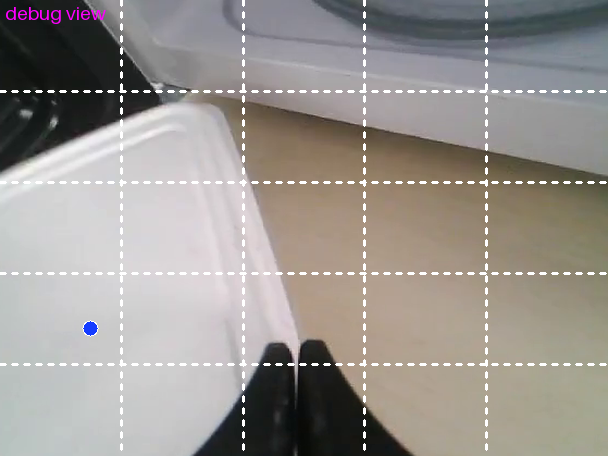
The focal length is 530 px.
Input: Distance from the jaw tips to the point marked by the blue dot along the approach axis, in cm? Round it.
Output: approx. 10 cm
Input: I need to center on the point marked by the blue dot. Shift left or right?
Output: left
